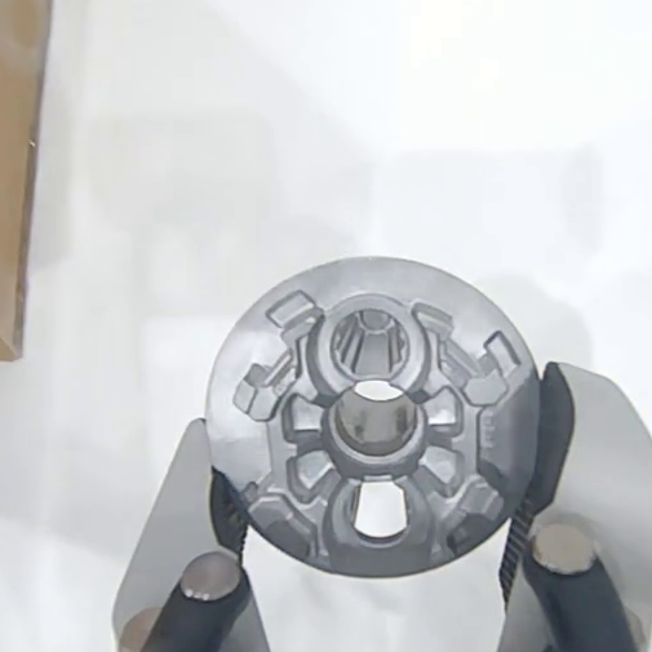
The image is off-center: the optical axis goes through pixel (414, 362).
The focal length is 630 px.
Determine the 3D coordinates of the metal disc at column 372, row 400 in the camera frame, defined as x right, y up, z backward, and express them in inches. -0.2, -0.1, -4.2
